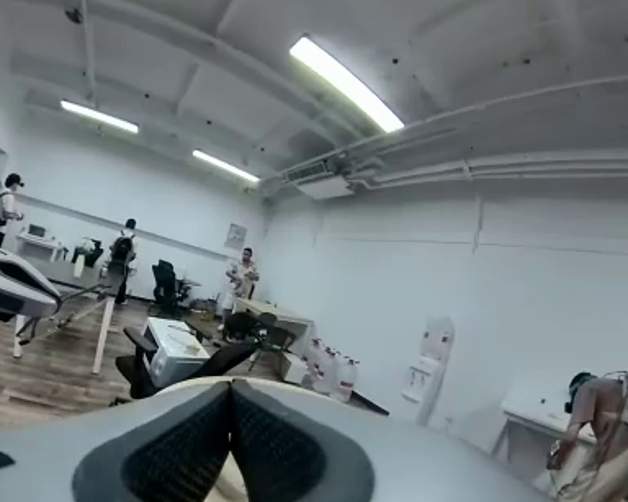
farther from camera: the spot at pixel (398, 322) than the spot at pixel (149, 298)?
No

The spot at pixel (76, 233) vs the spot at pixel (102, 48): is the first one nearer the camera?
No

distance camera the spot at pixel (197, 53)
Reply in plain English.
The spot at pixel (197, 53) lies at roughly 197 centimetres from the camera.

